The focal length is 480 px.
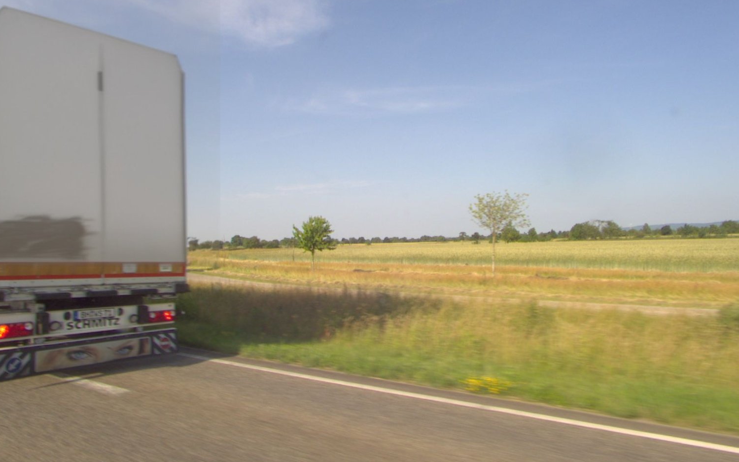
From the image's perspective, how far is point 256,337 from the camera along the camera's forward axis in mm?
9291

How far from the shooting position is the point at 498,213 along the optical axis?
2459 centimetres

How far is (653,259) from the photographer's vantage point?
35554mm

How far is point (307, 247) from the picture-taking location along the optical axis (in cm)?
3633

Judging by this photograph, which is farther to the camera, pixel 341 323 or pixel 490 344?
pixel 341 323

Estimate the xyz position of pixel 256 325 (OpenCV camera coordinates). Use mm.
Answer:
(-2526, 2033, 10723)

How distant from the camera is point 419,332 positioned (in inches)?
345

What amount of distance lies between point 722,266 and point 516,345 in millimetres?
31191

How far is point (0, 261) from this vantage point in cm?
525

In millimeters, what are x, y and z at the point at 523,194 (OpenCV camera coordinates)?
(7602, -1713, 24044)

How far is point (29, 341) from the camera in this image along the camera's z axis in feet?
18.7

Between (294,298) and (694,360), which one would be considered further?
(294,298)

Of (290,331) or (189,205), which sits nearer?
(189,205)

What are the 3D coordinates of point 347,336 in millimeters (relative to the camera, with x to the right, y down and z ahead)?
(-421, 1975, 9354)

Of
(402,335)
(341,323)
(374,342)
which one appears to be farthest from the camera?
(341,323)

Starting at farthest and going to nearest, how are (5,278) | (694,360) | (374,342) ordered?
1. (374,342)
2. (694,360)
3. (5,278)

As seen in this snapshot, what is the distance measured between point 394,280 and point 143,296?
21885mm

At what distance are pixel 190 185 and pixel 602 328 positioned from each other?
22.8 ft

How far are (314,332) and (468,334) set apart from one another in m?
3.16

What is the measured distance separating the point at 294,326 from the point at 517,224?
16.6 metres

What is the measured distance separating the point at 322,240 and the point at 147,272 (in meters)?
29.9

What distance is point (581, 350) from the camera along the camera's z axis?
749 centimetres

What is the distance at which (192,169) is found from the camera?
290 inches
